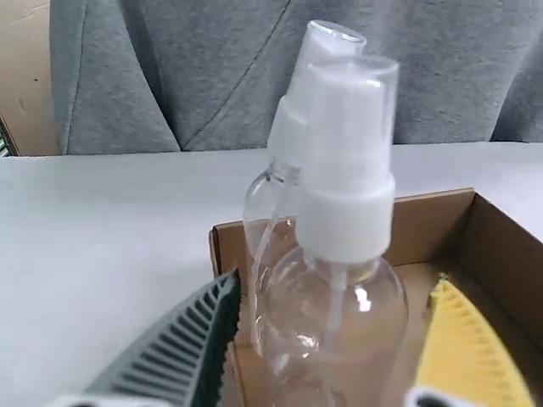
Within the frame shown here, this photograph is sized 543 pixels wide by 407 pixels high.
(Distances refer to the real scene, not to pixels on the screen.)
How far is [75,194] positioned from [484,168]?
392 millimetres

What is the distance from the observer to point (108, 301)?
0.250 metres

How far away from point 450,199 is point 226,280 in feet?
0.601

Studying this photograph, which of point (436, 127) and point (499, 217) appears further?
point (436, 127)

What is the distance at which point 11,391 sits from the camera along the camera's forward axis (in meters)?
0.201

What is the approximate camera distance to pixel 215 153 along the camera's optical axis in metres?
0.400

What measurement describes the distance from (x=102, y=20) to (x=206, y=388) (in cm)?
33.0

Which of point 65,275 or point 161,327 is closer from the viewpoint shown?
point 161,327

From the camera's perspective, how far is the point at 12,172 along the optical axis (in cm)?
37.9

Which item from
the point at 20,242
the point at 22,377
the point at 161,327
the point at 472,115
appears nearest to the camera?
the point at 161,327

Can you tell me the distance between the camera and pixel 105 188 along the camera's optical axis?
352mm

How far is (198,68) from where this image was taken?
36.4 cm

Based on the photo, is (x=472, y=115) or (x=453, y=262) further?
(x=472, y=115)

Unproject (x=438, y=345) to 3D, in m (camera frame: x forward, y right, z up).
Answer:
(0.088, 0.038, -0.032)

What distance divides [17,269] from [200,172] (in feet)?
0.552

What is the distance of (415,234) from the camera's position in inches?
10.23

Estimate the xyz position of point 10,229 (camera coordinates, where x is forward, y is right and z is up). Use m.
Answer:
(0.309, -0.212, -0.020)

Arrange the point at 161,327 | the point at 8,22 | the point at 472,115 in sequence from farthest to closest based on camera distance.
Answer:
the point at 8,22, the point at 472,115, the point at 161,327

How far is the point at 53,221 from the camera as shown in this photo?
0.316 meters

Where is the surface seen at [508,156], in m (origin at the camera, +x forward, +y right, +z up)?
(0.404, 0.247, 0.051)

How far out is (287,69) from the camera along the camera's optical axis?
1.212 feet

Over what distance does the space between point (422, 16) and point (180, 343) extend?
35.2 cm

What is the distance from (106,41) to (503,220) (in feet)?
1.102
